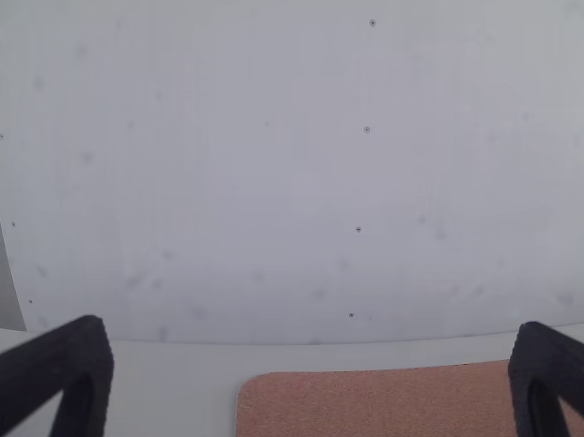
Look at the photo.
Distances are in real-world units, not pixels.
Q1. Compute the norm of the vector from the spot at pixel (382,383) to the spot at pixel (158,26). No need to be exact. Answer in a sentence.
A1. The estimated distance from the spot at pixel (158,26) to the spot at pixel (382,383) is 52 cm.

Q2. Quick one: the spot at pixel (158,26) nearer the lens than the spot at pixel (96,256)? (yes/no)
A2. yes

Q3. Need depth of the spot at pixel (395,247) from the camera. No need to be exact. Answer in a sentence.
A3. The spot at pixel (395,247) lies at roughly 78 cm from the camera.

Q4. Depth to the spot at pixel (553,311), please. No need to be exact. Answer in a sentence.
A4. Relative to the camera, the spot at pixel (553,311) sits at a depth of 84 cm.

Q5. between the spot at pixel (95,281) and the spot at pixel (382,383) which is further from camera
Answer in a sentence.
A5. Between the spot at pixel (95,281) and the spot at pixel (382,383), the object deeper in the scene is the spot at pixel (95,281).

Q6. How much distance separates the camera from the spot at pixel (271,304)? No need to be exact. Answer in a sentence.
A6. The spot at pixel (271,304) is at a depth of 81 cm.

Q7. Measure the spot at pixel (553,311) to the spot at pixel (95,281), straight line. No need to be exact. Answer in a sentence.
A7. The distance separating the spot at pixel (553,311) and the spot at pixel (95,281) is roughly 81 cm.

